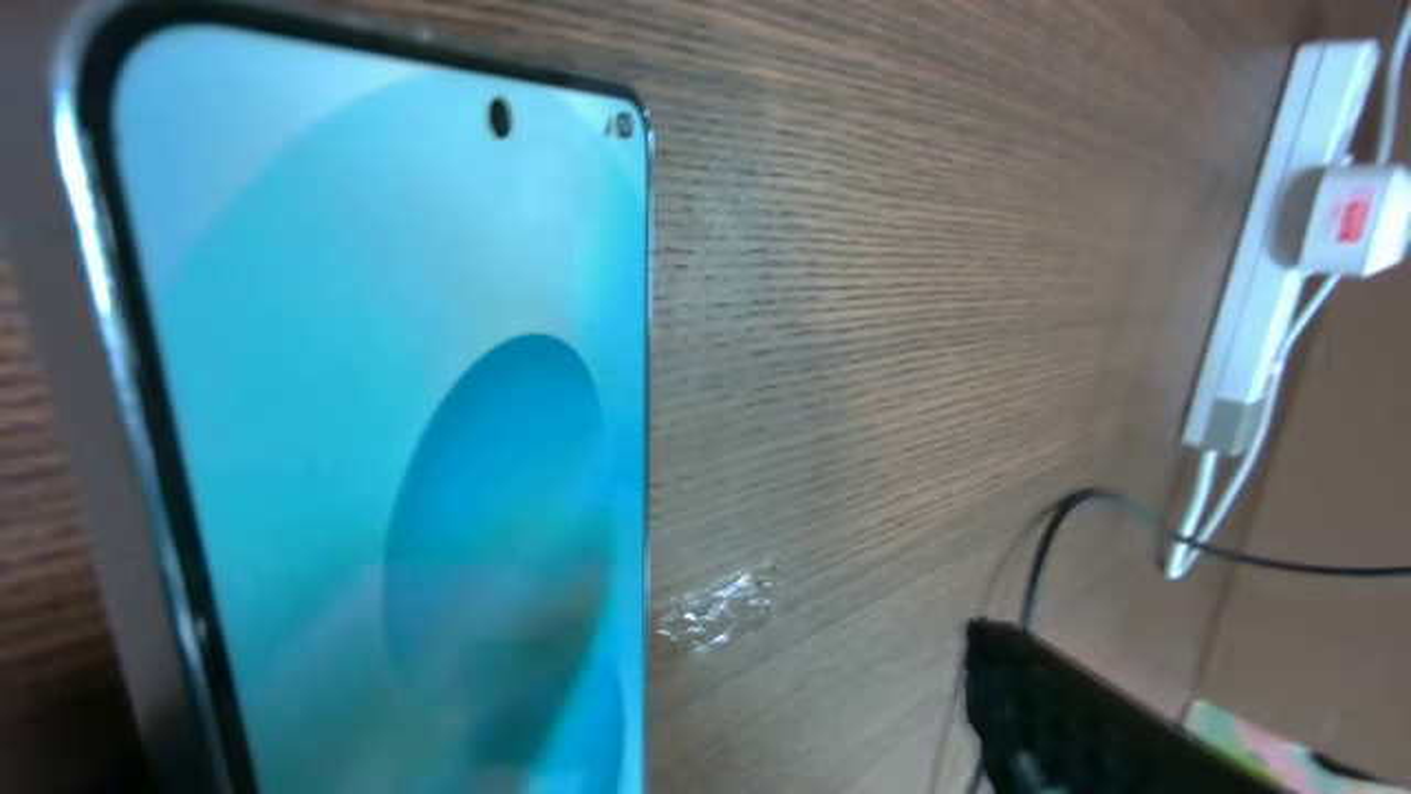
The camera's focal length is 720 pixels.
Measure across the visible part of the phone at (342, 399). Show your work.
Real size ≈ 5.7 cm
Edges: (131, 397), (645, 404)
Apparent size = √((645 − 131)² + (404 − 397)²) = 514 px
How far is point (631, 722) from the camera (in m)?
0.12
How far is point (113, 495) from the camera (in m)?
0.06
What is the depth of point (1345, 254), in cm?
32.1
